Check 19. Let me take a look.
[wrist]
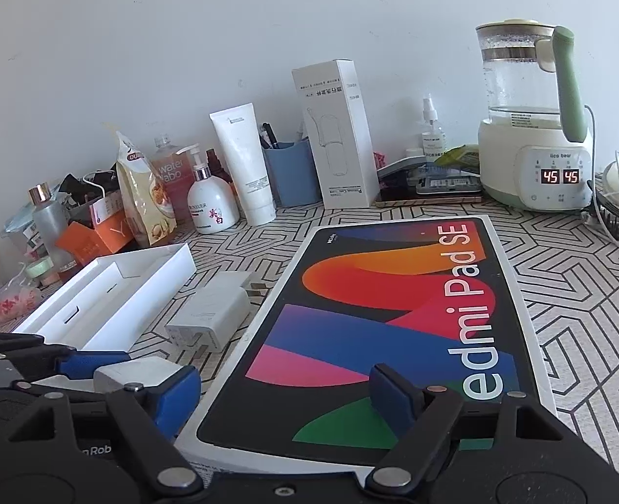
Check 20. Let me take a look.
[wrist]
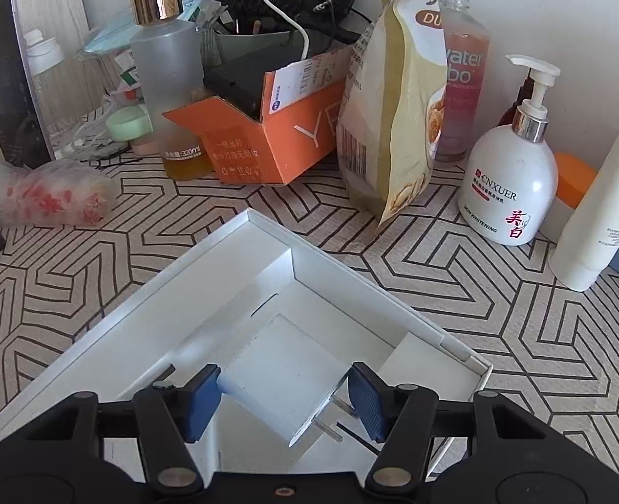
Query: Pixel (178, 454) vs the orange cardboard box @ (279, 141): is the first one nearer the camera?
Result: yep
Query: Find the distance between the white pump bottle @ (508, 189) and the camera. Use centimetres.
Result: The camera is 23.3 centimeters from the white pump bottle @ (508, 189).
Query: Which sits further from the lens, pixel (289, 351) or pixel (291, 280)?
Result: Pixel (291, 280), I'd say.
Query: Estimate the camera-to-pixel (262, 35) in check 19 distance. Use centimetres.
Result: That's 54.5 centimeters.
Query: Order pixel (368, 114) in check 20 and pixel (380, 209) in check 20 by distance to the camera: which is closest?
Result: The closer one is pixel (368, 114) in check 20.
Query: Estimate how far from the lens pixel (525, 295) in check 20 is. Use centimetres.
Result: Roughly 23.3 centimeters.
